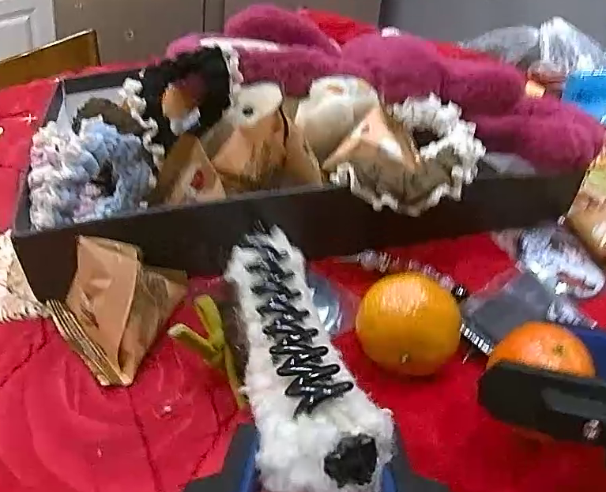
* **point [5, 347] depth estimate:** 173 mm
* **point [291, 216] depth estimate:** 213 mm
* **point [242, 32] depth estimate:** 273 mm
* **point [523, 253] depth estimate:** 250 mm
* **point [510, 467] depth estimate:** 148 mm
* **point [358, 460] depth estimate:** 99 mm
